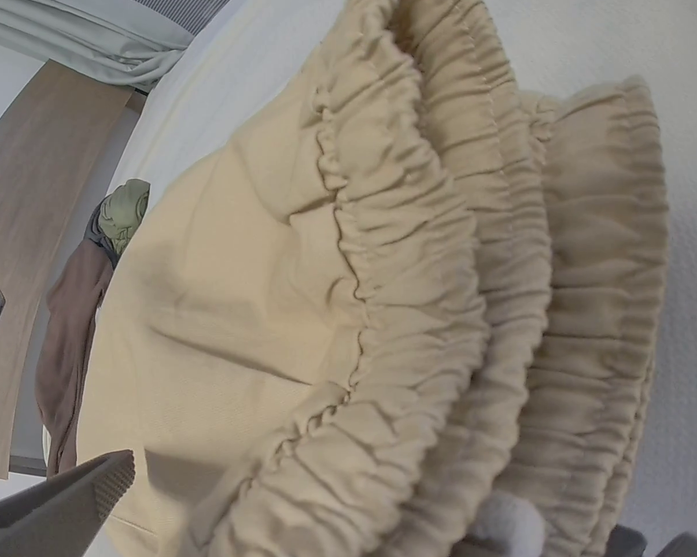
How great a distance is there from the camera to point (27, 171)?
1.844 ft

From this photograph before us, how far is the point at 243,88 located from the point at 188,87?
296 mm

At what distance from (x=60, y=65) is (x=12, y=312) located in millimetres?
979

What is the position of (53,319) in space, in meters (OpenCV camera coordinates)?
(-0.469, 0.058, 0.329)

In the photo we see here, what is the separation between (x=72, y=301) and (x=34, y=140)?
0.818 meters

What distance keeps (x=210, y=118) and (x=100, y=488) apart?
33.3 centimetres

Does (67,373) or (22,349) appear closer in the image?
(67,373)

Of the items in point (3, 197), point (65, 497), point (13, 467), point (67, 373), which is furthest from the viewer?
point (3, 197)

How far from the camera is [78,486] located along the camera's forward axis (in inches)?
1.65

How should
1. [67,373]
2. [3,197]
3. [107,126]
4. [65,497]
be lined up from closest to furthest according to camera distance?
[65,497] → [67,373] → [3,197] → [107,126]

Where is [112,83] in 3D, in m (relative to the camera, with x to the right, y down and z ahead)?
(-0.837, -0.786, 0.801)

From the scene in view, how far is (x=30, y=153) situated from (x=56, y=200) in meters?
0.199

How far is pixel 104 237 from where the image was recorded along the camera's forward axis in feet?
1.207

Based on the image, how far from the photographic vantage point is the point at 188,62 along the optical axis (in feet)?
2.045

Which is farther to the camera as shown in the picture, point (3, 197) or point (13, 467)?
point (3, 197)

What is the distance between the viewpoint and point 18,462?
1.277 feet

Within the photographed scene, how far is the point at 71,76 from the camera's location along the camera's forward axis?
0.701 m

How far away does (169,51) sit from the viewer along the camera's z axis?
2.793 ft

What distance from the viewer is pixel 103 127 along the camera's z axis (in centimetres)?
79.6

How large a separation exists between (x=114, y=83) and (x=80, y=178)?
433mm

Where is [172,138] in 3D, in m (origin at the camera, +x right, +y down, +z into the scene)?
(-0.247, -0.214, 0.370)

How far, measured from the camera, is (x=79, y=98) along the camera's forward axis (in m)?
0.726
